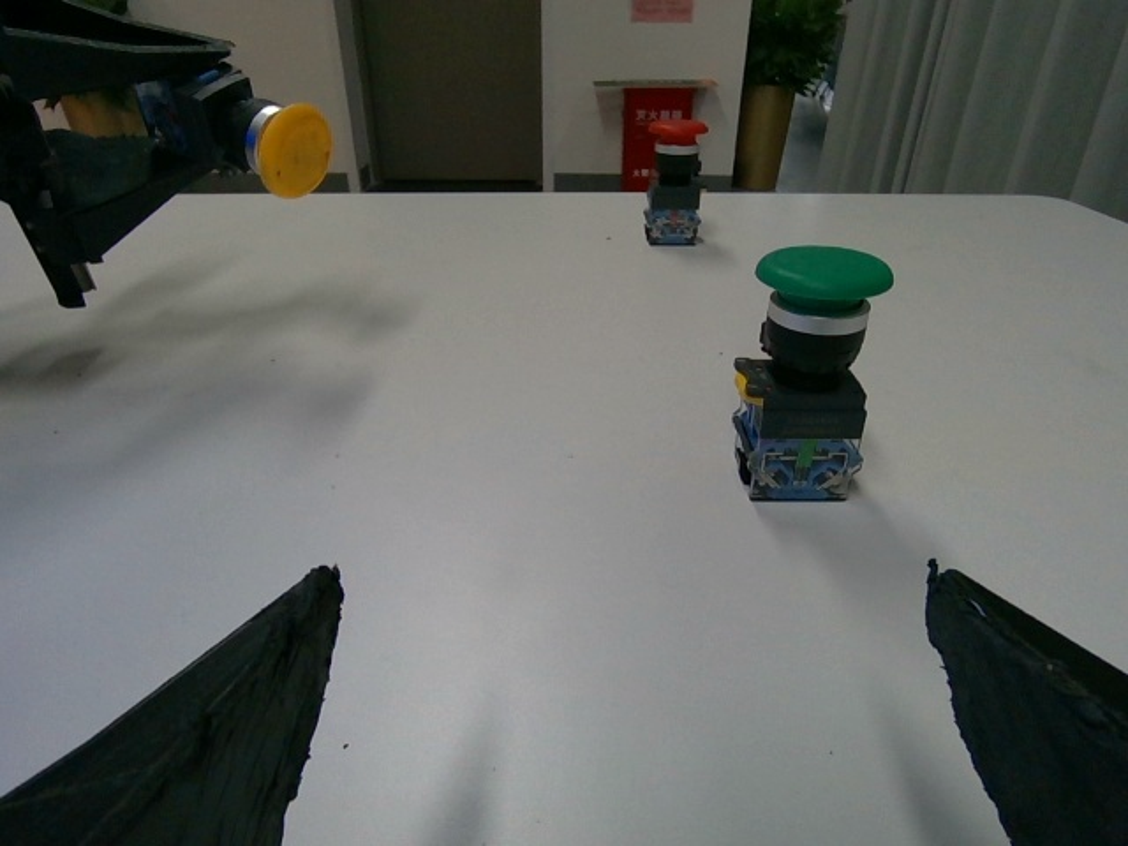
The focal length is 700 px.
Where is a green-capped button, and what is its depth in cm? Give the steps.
Location: (816, 281)
Edge pixels: (760, 279), (892, 279)
Span in pixels = 892 − 760 = 132 px
Actual span ≈ 3.8 cm
Distance = focal length × actual span ÷ span in pixels = 700 × 3.8 ÷ 132 = 20.2 cm
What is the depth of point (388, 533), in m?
0.227
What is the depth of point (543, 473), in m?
0.254
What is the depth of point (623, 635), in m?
0.190
